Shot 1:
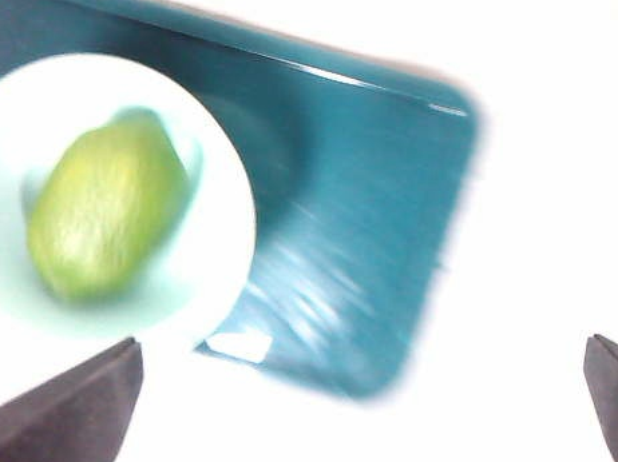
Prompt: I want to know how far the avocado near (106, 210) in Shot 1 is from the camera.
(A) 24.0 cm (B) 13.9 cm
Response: (A) 24.0 cm

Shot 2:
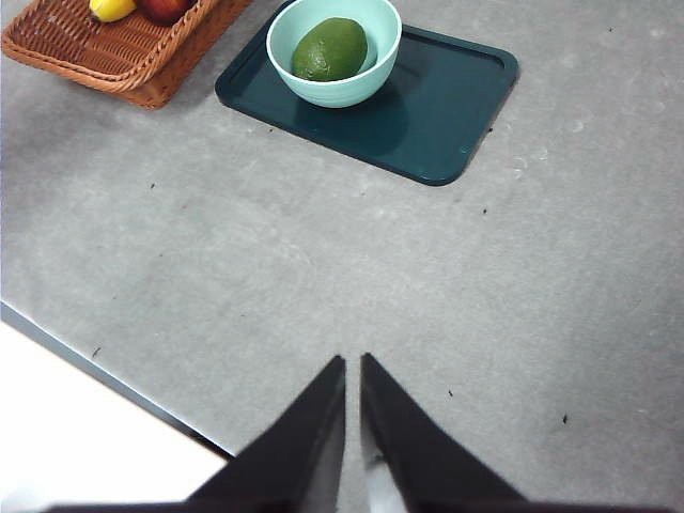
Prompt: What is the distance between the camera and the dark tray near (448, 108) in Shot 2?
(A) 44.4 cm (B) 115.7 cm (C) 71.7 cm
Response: (A) 44.4 cm

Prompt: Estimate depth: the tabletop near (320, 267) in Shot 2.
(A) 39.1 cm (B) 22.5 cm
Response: (A) 39.1 cm

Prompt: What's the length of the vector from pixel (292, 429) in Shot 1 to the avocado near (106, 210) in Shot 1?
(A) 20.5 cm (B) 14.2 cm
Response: (B) 14.2 cm

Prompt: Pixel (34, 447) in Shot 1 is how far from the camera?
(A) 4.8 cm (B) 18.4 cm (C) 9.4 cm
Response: (C) 9.4 cm

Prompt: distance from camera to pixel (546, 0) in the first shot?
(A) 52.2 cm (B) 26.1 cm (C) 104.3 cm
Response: (B) 26.1 cm

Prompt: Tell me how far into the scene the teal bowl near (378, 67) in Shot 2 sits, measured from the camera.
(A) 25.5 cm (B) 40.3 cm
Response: (B) 40.3 cm

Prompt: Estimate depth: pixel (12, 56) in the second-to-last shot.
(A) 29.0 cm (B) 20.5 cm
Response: (A) 29.0 cm

